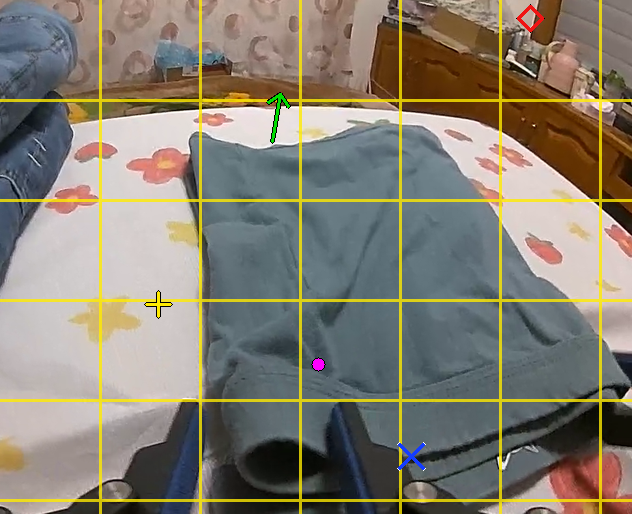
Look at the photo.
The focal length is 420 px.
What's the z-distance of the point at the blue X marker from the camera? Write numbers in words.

one hundred twenty-five millimetres

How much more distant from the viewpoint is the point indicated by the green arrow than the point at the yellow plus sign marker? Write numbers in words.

one thousand one hundred twenty millimetres

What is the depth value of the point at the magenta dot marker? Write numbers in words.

one hundred fifty-three millimetres

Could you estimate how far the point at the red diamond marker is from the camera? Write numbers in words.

one thousand five hundred ninety-five millimetres

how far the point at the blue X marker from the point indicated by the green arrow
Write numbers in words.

one thousand three hundred sixteen millimetres

